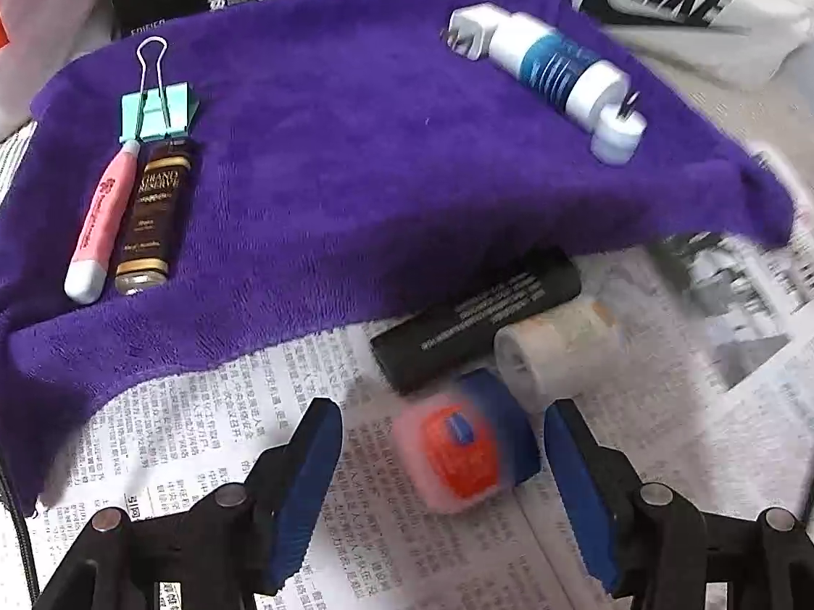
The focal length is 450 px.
In image terms, the vertical direction the pink pen-shaped tube must move to reach the small Vaseline jar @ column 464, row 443 is down.
Which way the small Vaseline jar moves to reach the green binder clip, left or right in the image: left.
For it to be horizontally centred in the picture, the pink pen-shaped tube would have to travel to the right.
Pushing the small Vaseline jar to the green binder clip moves it, in depth from the camera, farther
